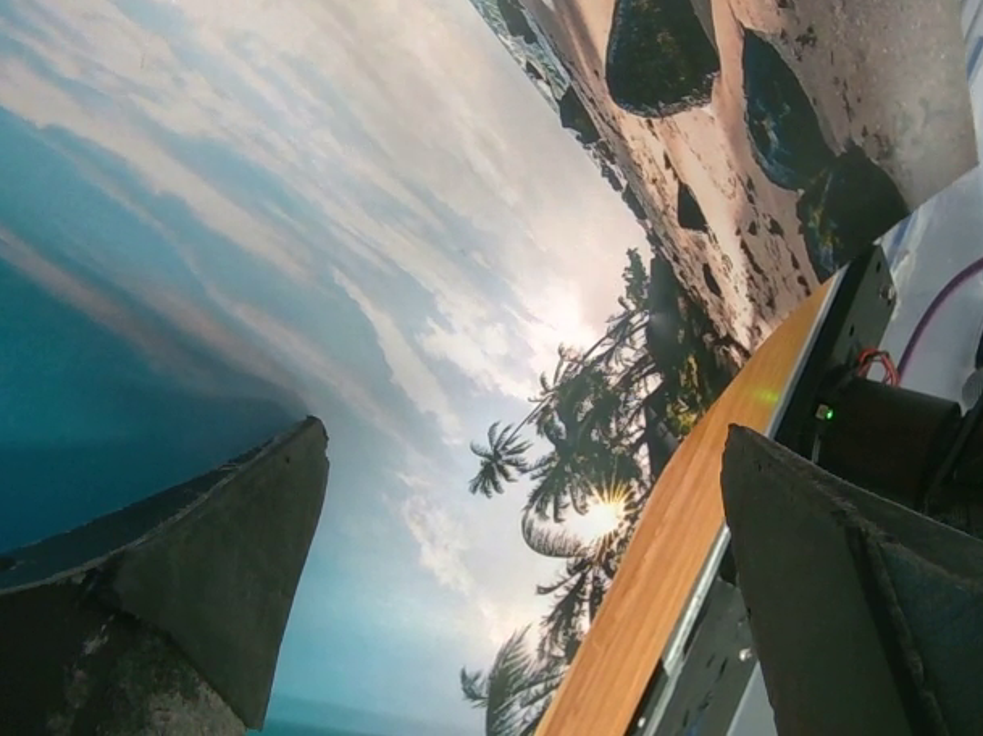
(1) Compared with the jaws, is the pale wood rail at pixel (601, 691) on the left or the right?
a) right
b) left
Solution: a
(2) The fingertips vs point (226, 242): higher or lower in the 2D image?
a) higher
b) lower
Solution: b
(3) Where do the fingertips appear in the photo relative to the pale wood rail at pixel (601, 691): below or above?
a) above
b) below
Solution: a
